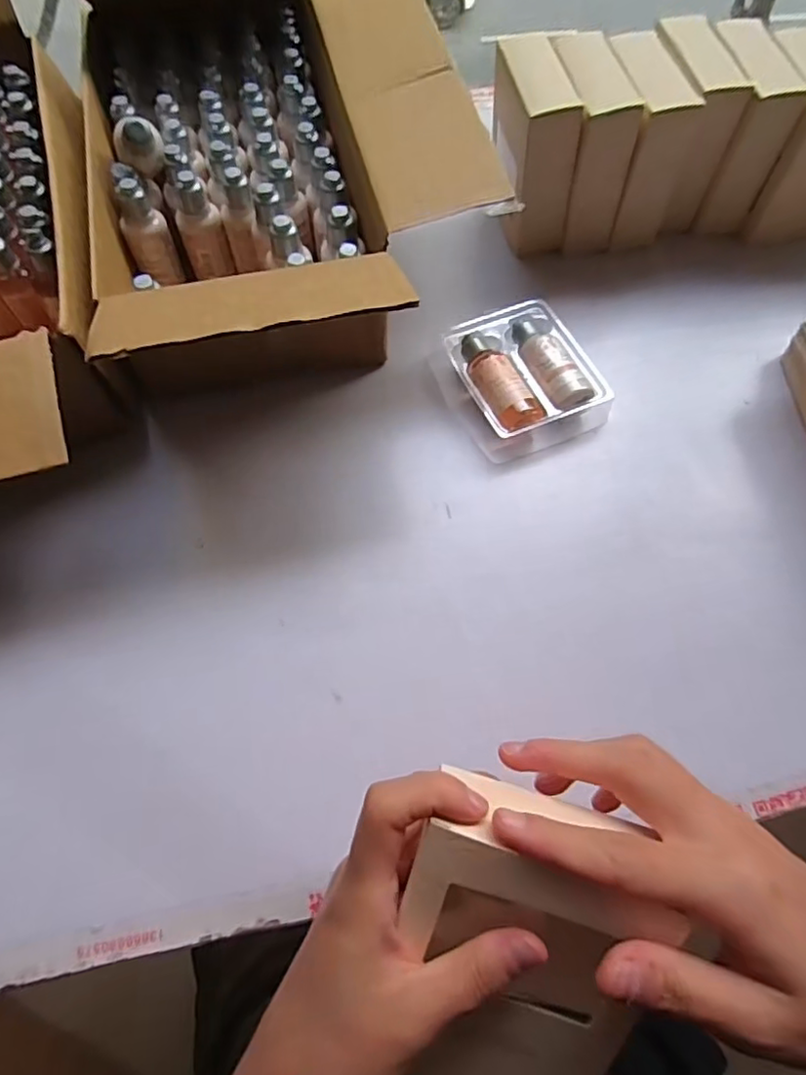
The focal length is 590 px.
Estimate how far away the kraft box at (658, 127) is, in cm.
43.7
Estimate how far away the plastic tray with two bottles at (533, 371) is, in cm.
39.4
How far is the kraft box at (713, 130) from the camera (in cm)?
44.0
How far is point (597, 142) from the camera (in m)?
0.413
